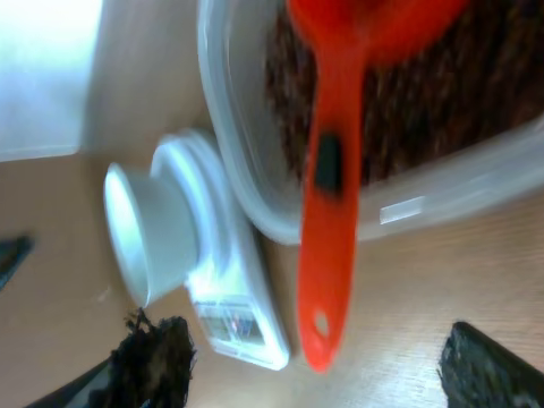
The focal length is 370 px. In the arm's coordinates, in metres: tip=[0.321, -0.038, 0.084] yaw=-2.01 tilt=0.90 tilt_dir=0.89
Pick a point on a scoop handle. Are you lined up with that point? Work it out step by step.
Scoop handle: pixel (333, 162)
Spot straight below the gripper: (500, 253)
Error right in the image ≈ -0.013 m
Error up in the image ≈ 0.042 m
Image right, in the arm's axes = (cos(yaw), sin(yaw)) = (cos(-2.01), sin(-2.01)) = (-0.425, -0.905)
Image up, in the arm's axes = (-sin(yaw), cos(yaw)) = (0.905, -0.425)
Move = error right * image right + error up * image up = -0.013 * (-0.425, -0.905) + 0.042 * (0.905, -0.425) = (0.044, -0.006) m
Target = tip + move = (0.321, -0.038) + (0.044, -0.006) = (0.365, -0.044) m
Length of the move = sqrt(0.044^2 + (-0.006)^2) = 0.044 m
Lined up (within 0.02 m)? 0.044 >= 0.02, so no
